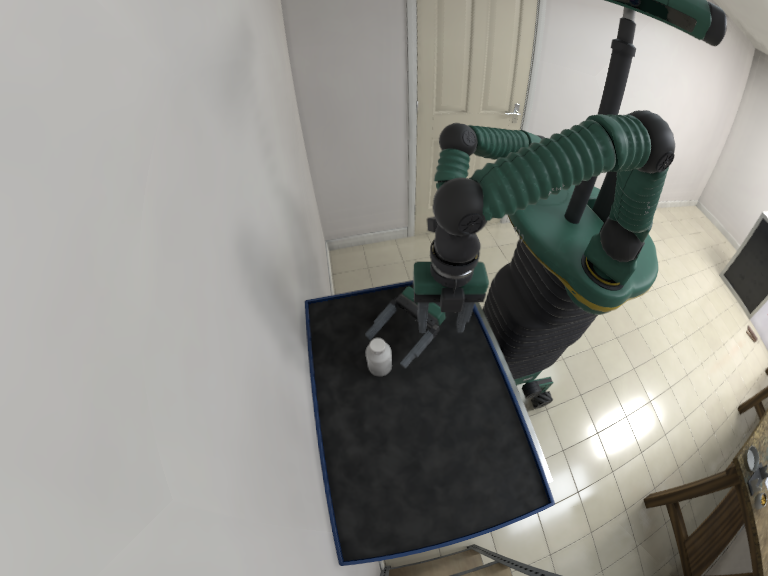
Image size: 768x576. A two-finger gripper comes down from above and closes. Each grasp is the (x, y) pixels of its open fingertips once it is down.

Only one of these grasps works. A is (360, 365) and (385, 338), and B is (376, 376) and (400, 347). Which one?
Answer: A

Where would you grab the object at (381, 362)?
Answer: [[358, 355], [397, 351]]

